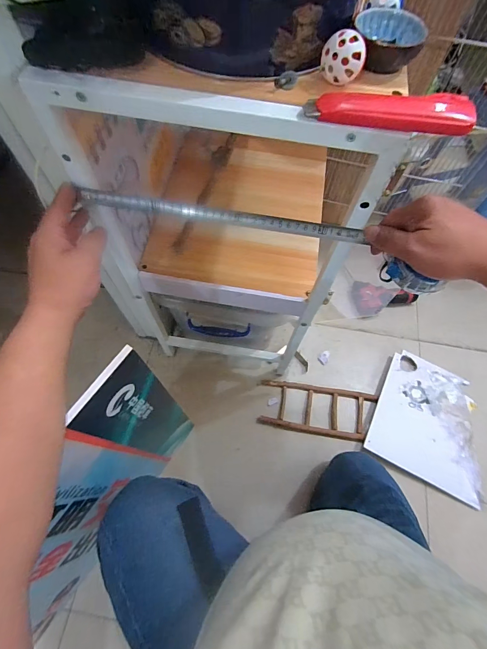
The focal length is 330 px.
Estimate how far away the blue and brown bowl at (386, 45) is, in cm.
31.4
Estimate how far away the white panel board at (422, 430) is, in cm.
89.1
